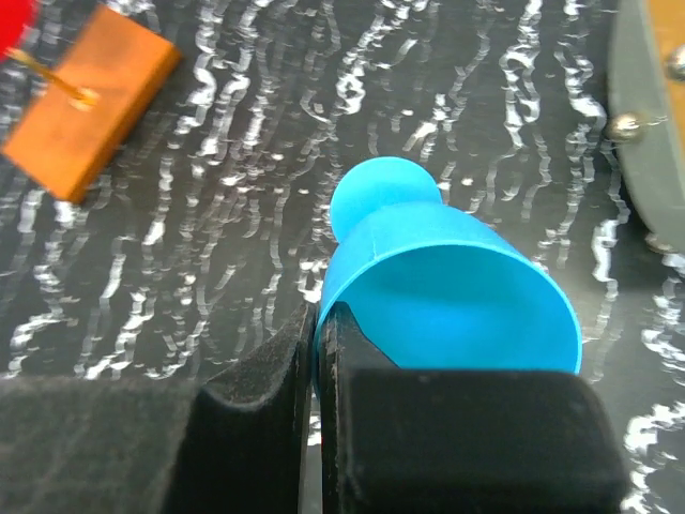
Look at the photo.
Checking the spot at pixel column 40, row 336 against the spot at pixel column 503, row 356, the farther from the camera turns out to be the spot at pixel column 40, row 336.
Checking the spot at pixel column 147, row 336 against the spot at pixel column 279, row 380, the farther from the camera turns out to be the spot at pixel column 147, row 336.
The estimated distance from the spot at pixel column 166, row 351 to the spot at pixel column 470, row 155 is 352 millimetres.
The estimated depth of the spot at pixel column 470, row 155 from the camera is 386 millimetres.
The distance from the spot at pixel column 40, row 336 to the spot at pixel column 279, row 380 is 508 millimetres.
